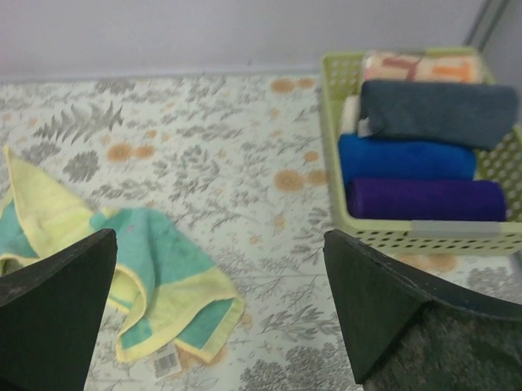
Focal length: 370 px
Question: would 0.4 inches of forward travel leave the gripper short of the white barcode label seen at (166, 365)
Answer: Yes

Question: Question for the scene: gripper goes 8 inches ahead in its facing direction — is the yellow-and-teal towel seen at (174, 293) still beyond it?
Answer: No

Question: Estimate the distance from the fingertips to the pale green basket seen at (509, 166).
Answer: Roughly 16.8 inches.

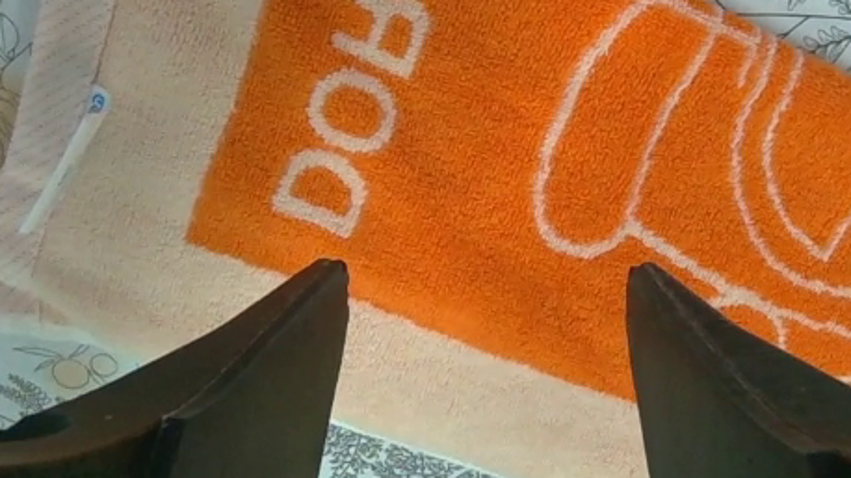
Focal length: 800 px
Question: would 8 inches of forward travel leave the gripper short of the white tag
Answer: No

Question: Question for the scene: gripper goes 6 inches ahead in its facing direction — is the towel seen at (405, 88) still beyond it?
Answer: No

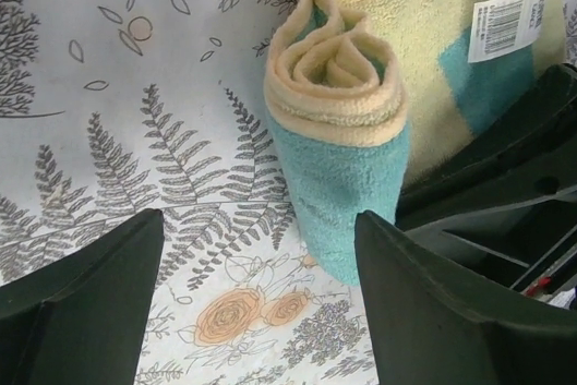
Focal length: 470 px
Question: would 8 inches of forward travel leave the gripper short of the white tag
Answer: No

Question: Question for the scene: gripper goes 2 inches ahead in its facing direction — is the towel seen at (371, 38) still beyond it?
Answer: No

